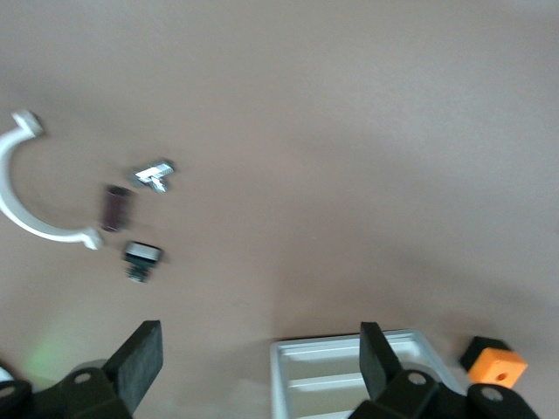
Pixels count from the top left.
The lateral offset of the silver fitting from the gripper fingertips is 6.5 inches to the left.
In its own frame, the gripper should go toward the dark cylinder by 8.9 inches to the left and 1.7 inches up.
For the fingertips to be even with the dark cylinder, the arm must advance 12.4 inches.
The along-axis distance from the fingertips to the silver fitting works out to 12.2 inches.
